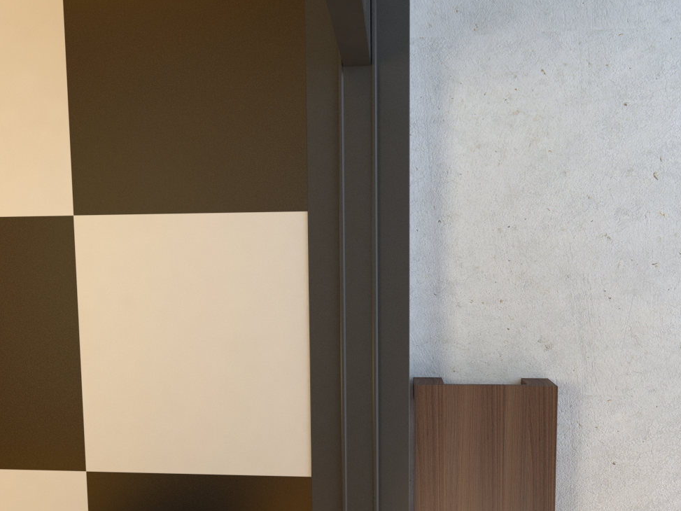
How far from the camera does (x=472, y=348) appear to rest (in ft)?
5.28

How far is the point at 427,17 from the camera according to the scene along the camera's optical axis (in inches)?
63.8

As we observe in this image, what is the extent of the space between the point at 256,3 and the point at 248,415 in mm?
996

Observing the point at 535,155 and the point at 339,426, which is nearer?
the point at 339,426

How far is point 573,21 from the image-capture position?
159 cm

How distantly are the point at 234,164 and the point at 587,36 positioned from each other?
926 millimetres

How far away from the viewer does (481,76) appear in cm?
161

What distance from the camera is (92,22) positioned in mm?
1559

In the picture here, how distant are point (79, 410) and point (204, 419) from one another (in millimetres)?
333

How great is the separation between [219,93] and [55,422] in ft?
3.08

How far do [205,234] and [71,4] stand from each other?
643 millimetres

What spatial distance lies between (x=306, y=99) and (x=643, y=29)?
843 millimetres

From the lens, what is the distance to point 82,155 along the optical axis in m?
1.56

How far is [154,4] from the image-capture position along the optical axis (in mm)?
1546

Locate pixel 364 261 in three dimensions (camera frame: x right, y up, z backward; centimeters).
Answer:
(6, -2, -149)

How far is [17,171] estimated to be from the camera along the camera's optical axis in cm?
158

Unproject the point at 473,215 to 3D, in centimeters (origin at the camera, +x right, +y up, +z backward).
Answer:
(34, 10, -161)

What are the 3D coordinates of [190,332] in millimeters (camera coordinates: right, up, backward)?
(-377, -193, -1540)

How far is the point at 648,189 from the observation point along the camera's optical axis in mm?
1574

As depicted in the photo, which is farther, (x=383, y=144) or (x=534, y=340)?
(x=534, y=340)
